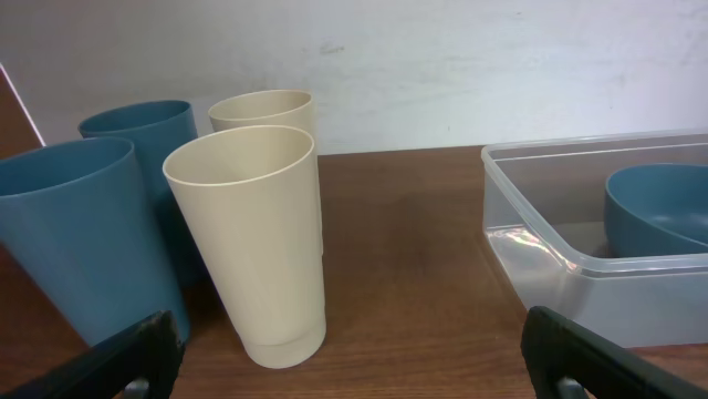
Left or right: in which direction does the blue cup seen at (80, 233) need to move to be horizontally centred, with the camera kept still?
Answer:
right
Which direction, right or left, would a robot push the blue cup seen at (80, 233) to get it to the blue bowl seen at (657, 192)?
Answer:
right
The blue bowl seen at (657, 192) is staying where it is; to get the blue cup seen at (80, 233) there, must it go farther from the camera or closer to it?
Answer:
farther
